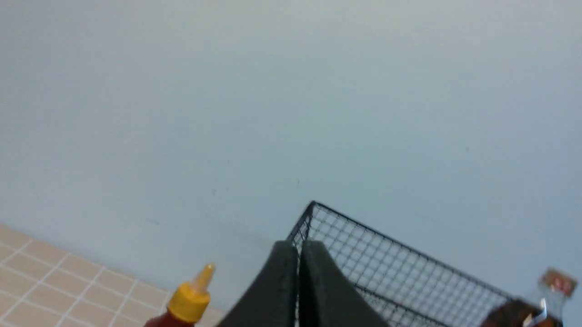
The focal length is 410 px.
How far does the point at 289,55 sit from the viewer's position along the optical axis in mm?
529

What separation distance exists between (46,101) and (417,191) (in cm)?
51.0

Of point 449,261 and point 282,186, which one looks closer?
point 282,186

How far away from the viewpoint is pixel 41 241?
55.5cm

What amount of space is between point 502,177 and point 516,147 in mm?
46

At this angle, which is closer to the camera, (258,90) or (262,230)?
(258,90)

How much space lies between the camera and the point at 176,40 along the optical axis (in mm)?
514

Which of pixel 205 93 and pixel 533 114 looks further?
pixel 533 114

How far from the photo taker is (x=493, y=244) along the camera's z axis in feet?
2.07

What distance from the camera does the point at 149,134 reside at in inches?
21.41

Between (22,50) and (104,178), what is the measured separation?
0.601 ft

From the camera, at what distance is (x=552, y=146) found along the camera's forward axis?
1.956 feet

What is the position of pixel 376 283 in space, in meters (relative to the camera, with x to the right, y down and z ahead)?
(0.125, 0.172, 0.615)

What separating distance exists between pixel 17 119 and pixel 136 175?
16.0 centimetres

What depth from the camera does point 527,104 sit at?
1.884ft

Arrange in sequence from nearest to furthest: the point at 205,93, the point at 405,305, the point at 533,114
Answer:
the point at 205,93, the point at 533,114, the point at 405,305

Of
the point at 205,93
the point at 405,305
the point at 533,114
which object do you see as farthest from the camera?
the point at 405,305

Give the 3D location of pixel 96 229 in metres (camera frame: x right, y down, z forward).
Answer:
(-0.272, 0.084, 0.569)

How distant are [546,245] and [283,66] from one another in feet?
1.61

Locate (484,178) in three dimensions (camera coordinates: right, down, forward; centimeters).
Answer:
(27.6, 1.4, 59.7)

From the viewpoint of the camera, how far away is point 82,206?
0.56 m

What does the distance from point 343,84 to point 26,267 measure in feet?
1.48

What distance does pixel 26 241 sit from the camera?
539 mm
